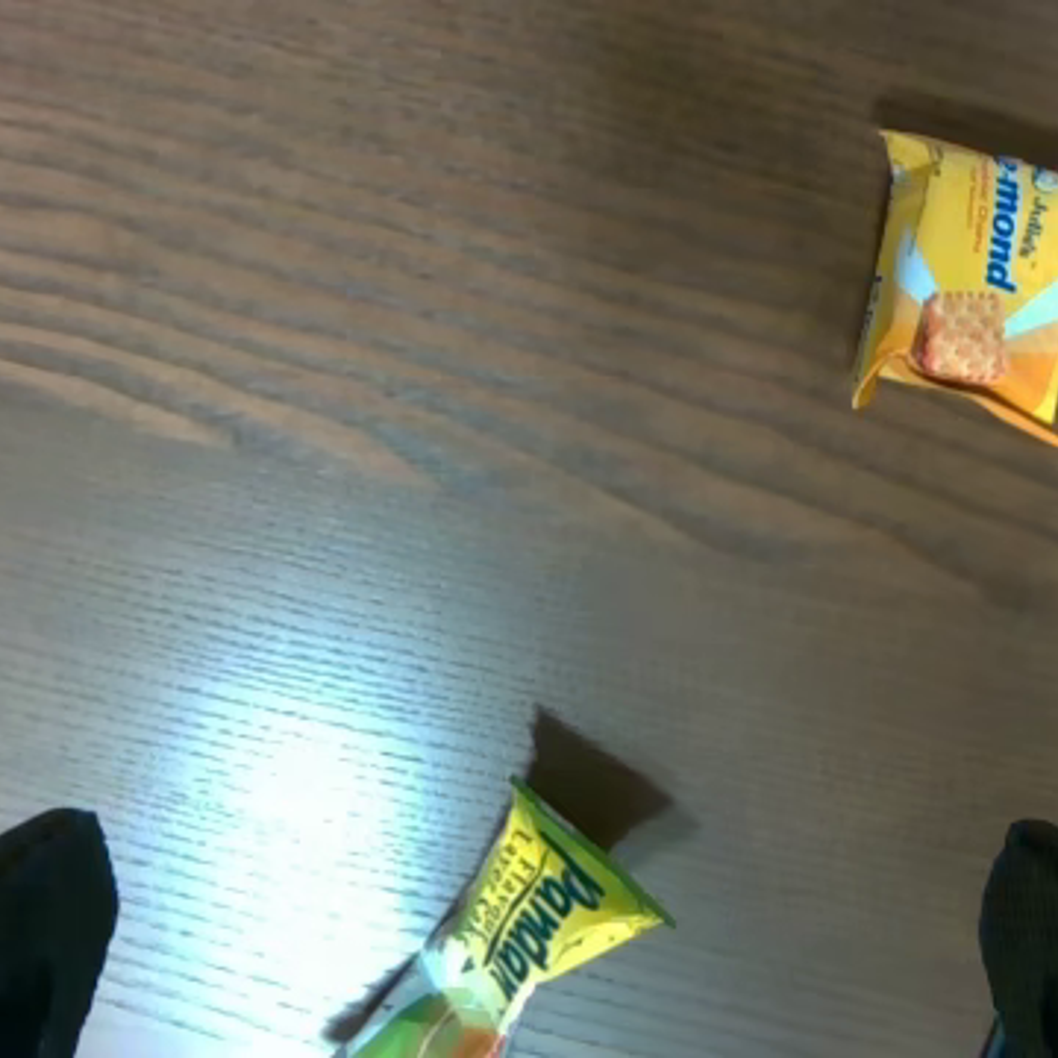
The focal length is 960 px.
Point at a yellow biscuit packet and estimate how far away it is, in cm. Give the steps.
Position in the image: (994, 224)
Edge pixels: (971, 399), (999, 157)
Size in the image = √((999 − 971)² + (399 − 157)²) = 244 px
Actual size ≈ 5.9 cm
Distance from the camera = focal length × actual size / size in the image = 960 × 5.9 / 244 = 23.2 cm
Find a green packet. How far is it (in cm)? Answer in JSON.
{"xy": [551, 909], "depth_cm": 24.8}
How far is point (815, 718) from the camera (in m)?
0.279
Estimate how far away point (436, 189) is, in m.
0.258
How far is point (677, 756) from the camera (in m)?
0.280
